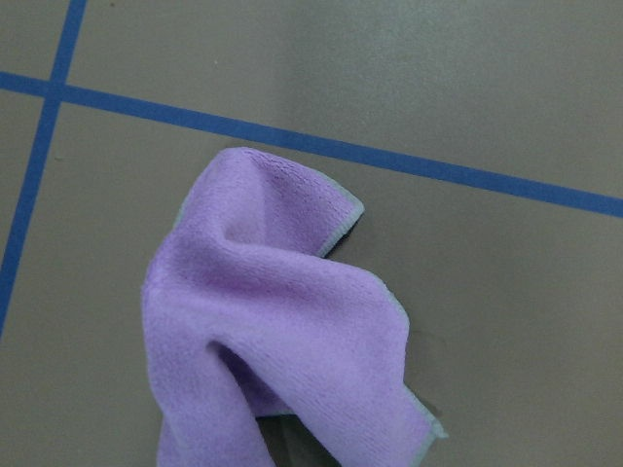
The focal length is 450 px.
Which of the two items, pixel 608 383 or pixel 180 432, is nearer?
pixel 180 432

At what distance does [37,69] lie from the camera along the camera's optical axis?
261 mm

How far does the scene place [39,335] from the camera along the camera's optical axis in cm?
25.2

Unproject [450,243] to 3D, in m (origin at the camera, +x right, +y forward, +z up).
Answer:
(0.075, 0.247, -0.006)

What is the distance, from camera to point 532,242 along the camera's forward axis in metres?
0.245

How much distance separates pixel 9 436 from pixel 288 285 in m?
0.184

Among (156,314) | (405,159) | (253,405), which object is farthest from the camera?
(405,159)

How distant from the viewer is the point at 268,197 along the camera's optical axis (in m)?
0.245

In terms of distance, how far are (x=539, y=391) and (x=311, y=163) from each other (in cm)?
17.5

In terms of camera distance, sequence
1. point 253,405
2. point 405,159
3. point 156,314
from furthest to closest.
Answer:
point 405,159
point 253,405
point 156,314

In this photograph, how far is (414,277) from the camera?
24.7cm

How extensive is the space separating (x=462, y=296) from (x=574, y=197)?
8.2cm

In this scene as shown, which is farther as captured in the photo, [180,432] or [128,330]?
[128,330]

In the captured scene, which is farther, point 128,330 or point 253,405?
point 128,330

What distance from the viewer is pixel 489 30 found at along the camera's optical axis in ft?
0.830

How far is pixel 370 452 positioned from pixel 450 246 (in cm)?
11.3

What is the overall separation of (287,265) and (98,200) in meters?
0.122

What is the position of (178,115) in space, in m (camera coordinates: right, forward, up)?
(-0.077, 0.257, 0.067)

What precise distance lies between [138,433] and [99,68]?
8.18 inches

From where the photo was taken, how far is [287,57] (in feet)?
0.842

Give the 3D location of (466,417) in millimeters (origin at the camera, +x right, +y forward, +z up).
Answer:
(83, 241, -100)

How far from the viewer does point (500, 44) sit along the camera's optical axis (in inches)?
9.93

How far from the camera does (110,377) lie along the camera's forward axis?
0.819 ft
